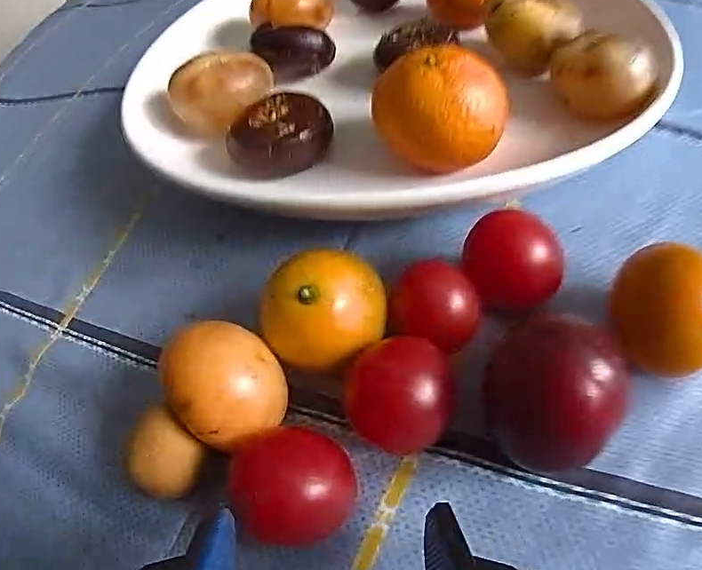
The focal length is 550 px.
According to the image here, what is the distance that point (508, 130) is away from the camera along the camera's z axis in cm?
20.8

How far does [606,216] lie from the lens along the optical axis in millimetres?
183

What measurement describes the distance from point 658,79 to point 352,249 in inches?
5.38

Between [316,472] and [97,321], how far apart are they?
0.127 meters

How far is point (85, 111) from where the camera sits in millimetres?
327

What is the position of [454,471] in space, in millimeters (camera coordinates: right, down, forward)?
(29, 50, 141)

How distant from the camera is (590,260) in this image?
173 millimetres

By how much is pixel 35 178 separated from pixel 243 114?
171mm

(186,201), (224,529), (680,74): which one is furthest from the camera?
(186,201)

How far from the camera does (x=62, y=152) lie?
0.986ft

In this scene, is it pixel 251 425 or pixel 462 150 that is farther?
pixel 462 150

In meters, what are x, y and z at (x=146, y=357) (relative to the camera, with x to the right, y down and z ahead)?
(-0.074, 0.025, 0.188)

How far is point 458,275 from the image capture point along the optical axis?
152 millimetres

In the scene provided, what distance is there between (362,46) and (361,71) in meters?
0.027

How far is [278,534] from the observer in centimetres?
12.2

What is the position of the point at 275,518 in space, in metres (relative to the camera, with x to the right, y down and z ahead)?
(-0.018, 0.055, 0.122)

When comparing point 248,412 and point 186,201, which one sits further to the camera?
point 186,201

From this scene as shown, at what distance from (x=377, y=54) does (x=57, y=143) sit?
214 millimetres

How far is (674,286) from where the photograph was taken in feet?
0.412

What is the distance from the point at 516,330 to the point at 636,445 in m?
0.050

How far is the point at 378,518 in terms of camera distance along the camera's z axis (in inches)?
5.38

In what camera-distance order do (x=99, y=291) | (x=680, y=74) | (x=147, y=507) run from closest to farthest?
(x=147, y=507), (x=680, y=74), (x=99, y=291)

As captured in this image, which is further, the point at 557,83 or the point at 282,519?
the point at 557,83
